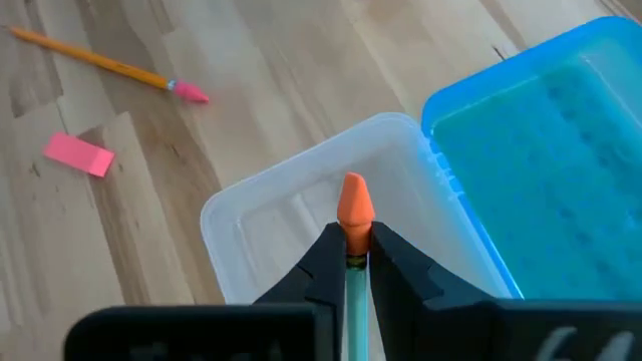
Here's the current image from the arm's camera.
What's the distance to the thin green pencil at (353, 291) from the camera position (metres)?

0.101

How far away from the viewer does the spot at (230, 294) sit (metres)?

0.204

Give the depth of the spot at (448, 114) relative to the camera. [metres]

0.210

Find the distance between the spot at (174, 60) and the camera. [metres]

0.246

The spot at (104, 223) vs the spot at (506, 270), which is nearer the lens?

spot at (506, 270)

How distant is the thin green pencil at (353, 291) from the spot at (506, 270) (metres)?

0.130

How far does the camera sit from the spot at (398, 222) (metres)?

0.201

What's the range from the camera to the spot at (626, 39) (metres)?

0.200

